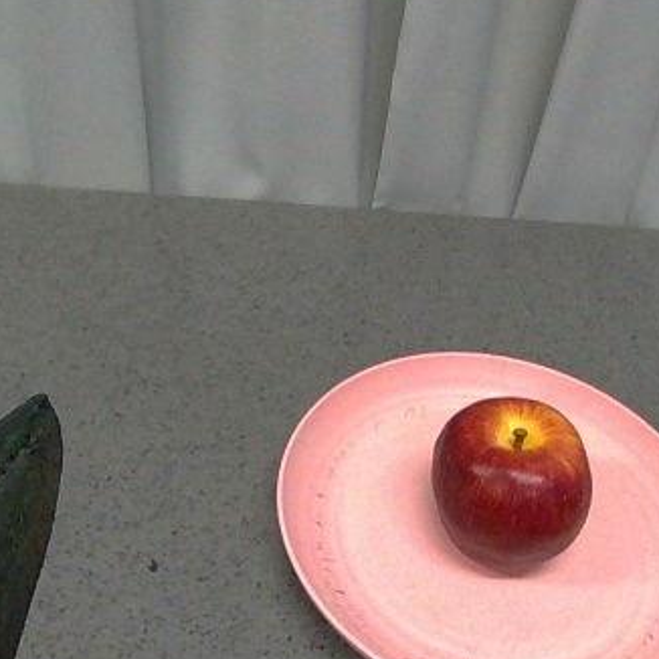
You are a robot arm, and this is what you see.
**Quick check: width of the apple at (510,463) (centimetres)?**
7.3 centimetres or so.

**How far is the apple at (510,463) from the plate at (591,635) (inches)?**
approx 3.6 inches

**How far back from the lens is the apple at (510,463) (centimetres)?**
About 37.3 centimetres.

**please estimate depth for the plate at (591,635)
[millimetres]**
The camera is 378 millimetres from the plate at (591,635).

